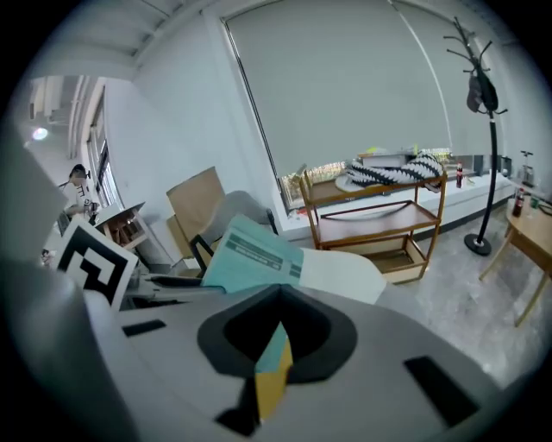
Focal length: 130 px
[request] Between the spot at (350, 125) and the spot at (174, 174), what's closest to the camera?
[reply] spot at (350, 125)
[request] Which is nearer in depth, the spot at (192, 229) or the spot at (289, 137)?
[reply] spot at (289, 137)
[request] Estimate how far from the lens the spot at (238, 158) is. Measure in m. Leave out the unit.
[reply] 0.813
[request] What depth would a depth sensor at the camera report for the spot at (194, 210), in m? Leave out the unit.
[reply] 1.005
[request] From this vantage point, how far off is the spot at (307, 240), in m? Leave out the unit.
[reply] 0.987
